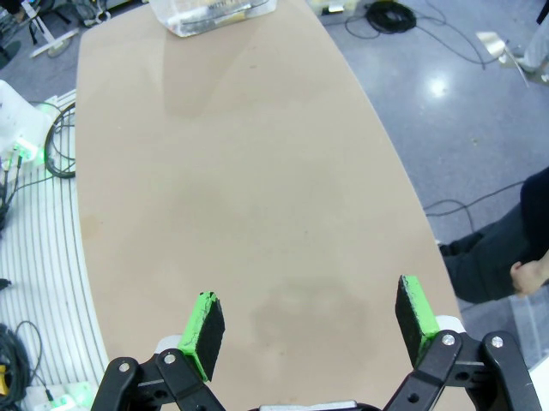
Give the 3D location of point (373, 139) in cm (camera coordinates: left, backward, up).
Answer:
(-17.9, -53.8, 13.1)

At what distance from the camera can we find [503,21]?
187.3 centimetres

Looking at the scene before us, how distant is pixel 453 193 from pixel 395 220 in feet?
3.992

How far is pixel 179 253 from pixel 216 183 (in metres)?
0.131

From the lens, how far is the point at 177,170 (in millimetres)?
526

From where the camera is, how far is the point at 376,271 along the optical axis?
47.3 centimetres

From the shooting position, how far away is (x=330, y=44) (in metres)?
0.606

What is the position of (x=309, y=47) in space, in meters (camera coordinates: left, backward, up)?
(-0.073, -0.603, 0.354)

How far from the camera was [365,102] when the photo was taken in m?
0.562

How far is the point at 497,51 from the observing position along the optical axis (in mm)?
1750

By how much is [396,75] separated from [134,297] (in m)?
1.803

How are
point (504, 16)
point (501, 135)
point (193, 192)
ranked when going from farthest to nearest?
point (504, 16) > point (501, 135) > point (193, 192)

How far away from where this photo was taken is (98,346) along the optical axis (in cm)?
56.8

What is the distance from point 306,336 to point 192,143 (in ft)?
1.258

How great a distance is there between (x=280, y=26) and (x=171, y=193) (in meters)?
0.449

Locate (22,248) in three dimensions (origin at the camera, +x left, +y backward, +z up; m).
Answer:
(0.682, -0.637, -0.100)

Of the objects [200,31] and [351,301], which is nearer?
[351,301]

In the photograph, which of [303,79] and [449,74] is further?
[449,74]

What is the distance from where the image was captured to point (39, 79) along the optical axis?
5.627 feet

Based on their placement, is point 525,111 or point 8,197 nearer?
point 8,197

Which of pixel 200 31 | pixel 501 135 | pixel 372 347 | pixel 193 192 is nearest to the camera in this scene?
pixel 372 347

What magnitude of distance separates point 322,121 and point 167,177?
11.71 inches

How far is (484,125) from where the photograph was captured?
5.143 ft
